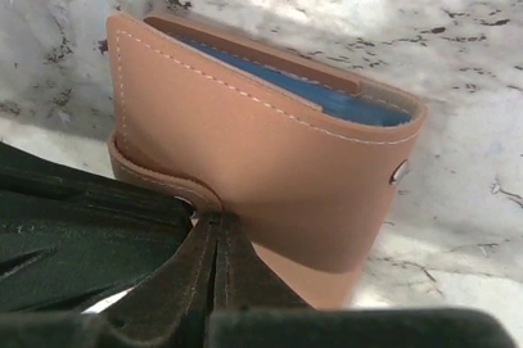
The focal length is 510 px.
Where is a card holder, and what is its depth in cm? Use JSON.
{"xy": [237, 125], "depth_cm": 11.8}
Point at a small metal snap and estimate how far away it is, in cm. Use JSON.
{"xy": [402, 166], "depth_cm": 11.3}
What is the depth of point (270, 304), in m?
0.08
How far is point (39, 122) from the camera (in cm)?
19.2
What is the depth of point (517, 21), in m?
0.09
